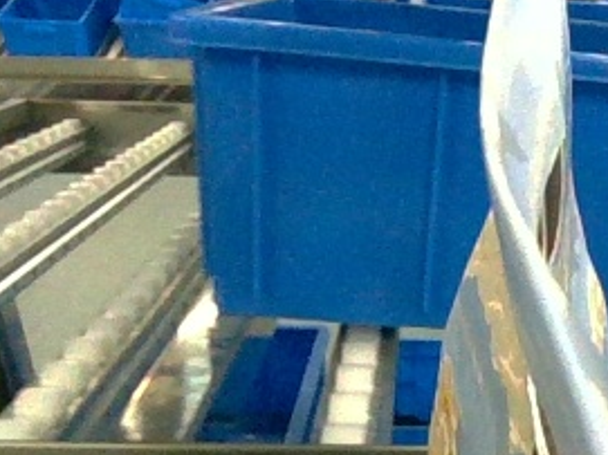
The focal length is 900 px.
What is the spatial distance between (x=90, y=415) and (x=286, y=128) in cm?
20.4

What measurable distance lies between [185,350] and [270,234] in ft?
0.525

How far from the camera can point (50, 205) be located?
3.112ft

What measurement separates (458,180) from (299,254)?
106mm

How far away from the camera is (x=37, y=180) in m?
1.197

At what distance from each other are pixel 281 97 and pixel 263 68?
18 millimetres

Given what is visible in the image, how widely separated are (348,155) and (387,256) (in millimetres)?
66

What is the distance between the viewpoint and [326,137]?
0.527 meters

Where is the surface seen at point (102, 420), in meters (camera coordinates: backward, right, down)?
(-0.554, -0.118, 0.116)

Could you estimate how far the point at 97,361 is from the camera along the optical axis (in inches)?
23.34

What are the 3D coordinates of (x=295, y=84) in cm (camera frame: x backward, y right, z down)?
(-51.8, -0.3, -7.8)

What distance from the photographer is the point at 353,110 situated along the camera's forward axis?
0.519 meters

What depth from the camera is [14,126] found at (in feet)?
4.212

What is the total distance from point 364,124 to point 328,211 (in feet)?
0.188

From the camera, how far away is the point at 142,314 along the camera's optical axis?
66.8 centimetres

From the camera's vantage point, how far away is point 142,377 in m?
0.629

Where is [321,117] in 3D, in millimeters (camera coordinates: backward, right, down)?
(-523, 12, -61)

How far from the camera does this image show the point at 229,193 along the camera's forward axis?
0.549 meters
